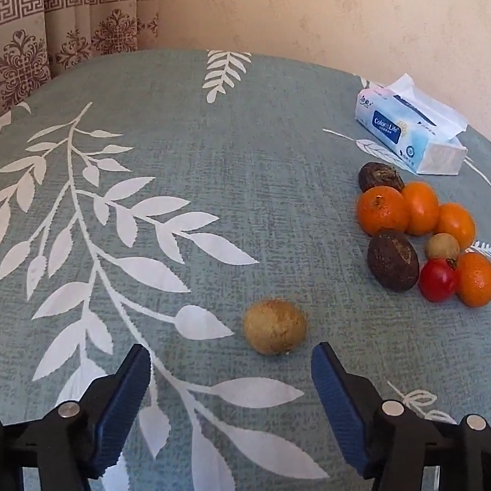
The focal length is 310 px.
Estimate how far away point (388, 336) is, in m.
0.157
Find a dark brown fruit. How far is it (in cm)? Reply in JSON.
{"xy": [376, 173], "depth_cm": 22.0}
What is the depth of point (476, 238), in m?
0.223
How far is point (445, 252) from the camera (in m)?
0.181
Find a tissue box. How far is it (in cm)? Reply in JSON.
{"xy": [414, 126], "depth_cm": 25.3}
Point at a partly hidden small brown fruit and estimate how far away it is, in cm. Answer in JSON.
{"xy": [276, 325], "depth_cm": 13.0}
